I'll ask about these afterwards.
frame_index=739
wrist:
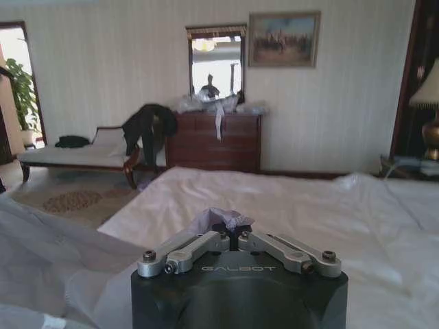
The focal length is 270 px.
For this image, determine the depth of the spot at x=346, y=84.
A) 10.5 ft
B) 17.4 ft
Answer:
A) 10.5 ft
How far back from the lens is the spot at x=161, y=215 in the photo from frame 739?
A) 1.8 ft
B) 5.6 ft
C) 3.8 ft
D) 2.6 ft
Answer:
C) 3.8 ft
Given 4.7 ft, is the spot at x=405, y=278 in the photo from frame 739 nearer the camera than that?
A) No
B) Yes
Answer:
B) Yes
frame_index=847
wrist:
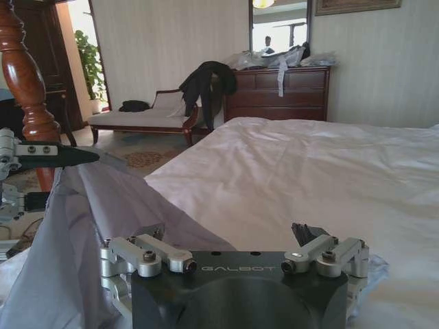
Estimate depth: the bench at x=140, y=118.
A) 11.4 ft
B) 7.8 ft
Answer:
A) 11.4 ft
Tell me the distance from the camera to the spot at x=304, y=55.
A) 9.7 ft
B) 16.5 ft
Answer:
A) 9.7 ft
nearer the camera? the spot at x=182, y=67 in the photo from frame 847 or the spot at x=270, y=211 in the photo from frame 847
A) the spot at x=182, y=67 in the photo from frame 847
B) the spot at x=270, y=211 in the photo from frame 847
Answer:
B) the spot at x=270, y=211 in the photo from frame 847
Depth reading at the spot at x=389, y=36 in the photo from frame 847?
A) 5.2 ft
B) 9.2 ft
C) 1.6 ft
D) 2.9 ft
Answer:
B) 9.2 ft
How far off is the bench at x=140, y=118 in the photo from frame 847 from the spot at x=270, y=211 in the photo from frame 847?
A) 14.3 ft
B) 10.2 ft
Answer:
B) 10.2 ft
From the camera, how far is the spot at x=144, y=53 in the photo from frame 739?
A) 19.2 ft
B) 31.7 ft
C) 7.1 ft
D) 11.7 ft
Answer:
D) 11.7 ft
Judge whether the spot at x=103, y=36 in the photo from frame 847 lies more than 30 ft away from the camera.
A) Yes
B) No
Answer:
B) No
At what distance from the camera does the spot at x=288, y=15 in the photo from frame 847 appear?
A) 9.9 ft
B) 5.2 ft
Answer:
A) 9.9 ft
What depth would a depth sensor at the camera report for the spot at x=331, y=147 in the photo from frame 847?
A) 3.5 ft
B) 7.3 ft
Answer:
A) 3.5 ft
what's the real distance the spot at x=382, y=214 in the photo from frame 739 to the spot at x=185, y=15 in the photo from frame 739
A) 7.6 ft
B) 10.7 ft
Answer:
B) 10.7 ft
